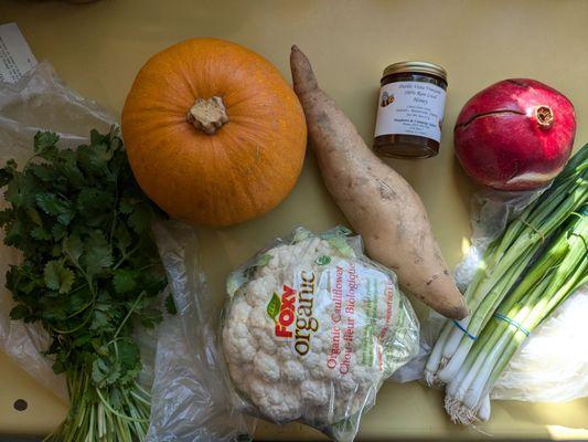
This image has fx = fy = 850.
Operator: What distance is there between the sweet potato at (376,199) and the orange pumpkin at (214,132)? Tell me briefly.
Robot: Best guess: 0.171 m.
Operator: I want to know how far the jar of amber honey at (410,111) is from the camera. Answer in a sentence.
Robot: The depth is 0.780 m.
Operator: Tell me the distance between the camera and the orange pumpkin at (214,132). Tell me briefly.
Robot: Depth: 0.717 m.
